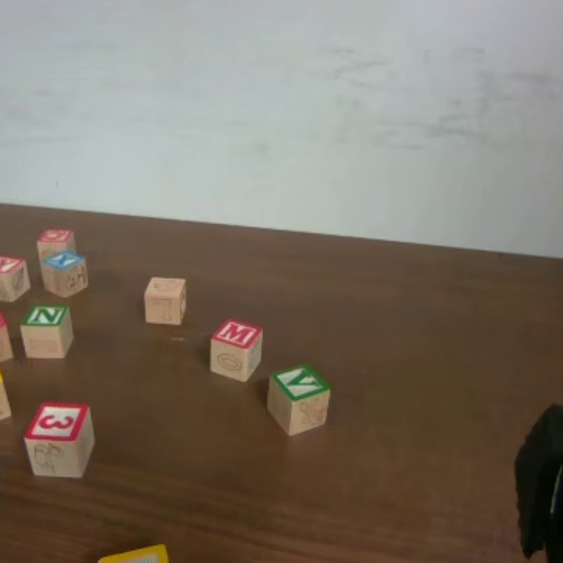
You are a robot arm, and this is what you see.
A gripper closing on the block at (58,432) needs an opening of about 41 millimetres.
